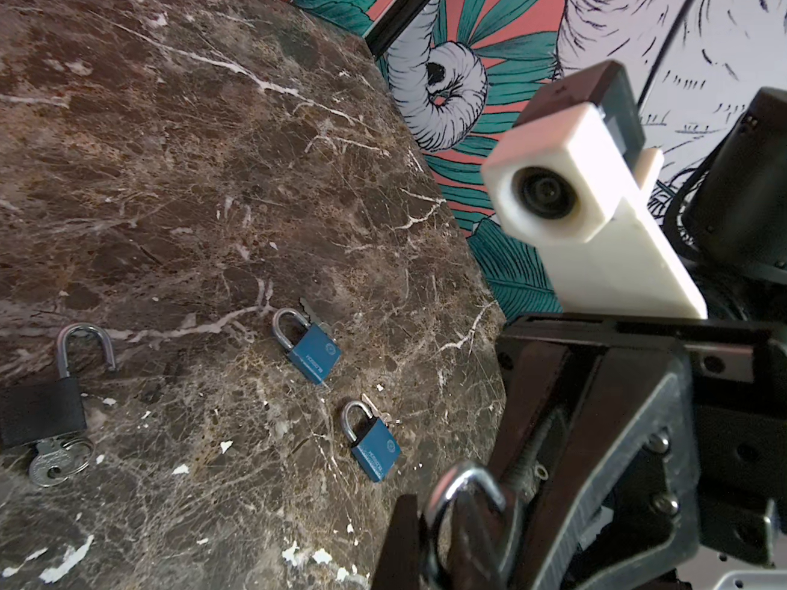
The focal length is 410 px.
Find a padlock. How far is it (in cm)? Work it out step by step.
Position in the image: (312, 355)
Endpoints: (273, 315), (331, 369)
Apparent size = sqrt((331 - 273)^2 + (369 - 315)^2) = 79 px
Actual size: about 6.2 cm
Depth = focal length * actual size / apparent size = 410 * 6.2 / 79 = 32.2 cm
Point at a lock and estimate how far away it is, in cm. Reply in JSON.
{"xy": [40, 413], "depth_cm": 19.9}
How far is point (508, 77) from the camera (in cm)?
65.9
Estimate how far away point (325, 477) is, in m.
0.31
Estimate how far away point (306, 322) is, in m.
0.35
